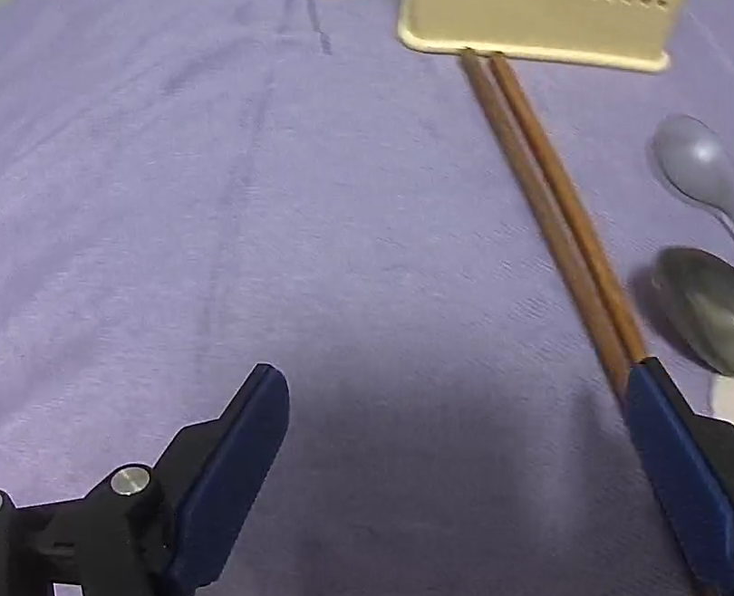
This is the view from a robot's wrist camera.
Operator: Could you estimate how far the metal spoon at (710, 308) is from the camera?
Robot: I'd estimate 5.5 inches.
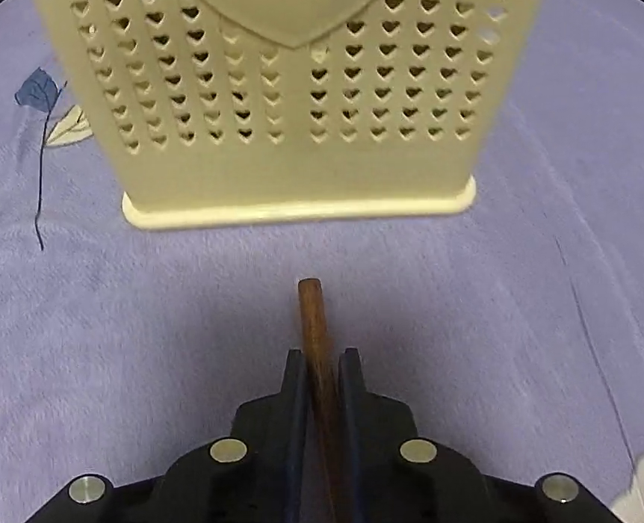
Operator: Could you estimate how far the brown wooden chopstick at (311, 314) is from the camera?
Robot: I'd estimate 5.3 inches.
